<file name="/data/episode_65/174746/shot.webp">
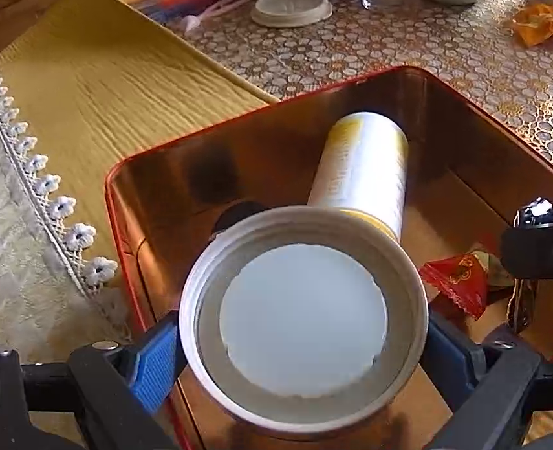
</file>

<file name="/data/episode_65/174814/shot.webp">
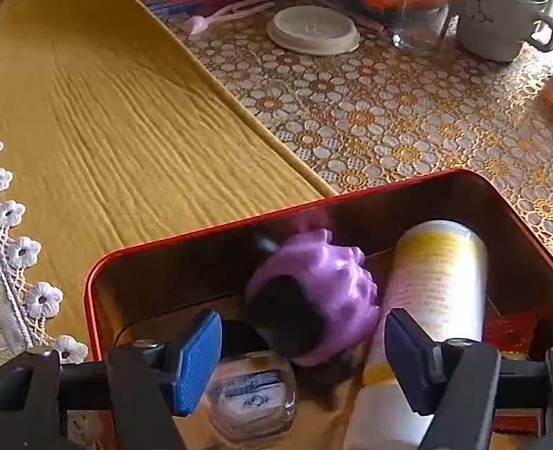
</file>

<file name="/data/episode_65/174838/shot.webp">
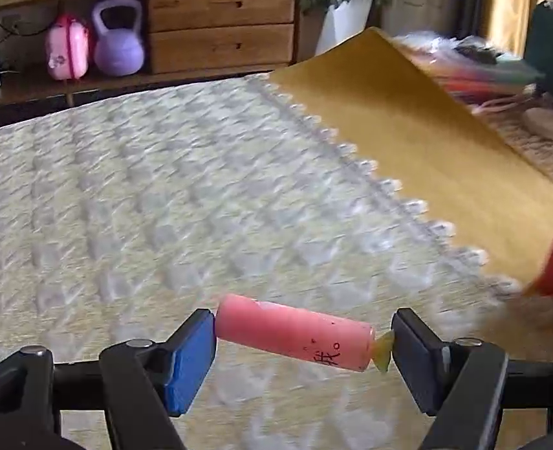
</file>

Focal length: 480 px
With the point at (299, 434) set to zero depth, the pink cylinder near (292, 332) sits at -67 mm.
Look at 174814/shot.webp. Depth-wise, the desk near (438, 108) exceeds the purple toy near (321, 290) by 183 mm.
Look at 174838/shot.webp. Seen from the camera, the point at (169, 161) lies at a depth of 419 mm.
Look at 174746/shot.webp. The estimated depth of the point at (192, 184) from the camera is 248 mm.
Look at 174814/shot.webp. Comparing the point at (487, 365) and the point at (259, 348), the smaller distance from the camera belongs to the point at (487, 365).
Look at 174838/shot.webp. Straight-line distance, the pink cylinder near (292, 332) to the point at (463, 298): 182 mm.
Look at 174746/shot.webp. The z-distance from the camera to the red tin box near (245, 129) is 241 mm.
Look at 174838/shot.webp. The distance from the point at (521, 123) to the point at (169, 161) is 420 mm.
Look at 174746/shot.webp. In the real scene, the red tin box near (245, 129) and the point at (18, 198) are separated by 189 mm, point to point.
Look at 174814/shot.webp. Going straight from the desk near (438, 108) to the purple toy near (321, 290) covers 240 mm.
